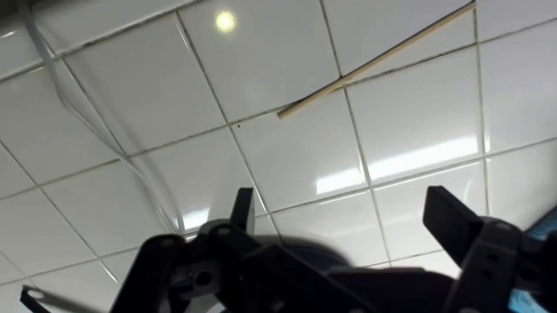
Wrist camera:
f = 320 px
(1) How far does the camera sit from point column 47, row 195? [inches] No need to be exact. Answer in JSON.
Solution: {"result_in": 14}
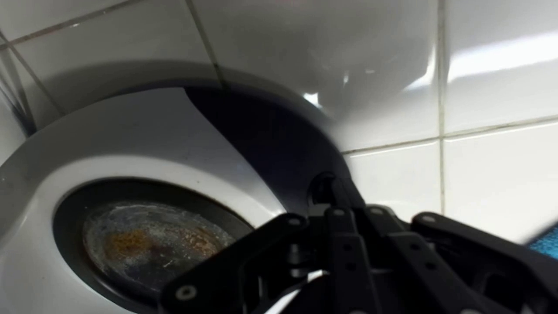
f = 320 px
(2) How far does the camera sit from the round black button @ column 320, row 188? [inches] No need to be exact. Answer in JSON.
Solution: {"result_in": 6}
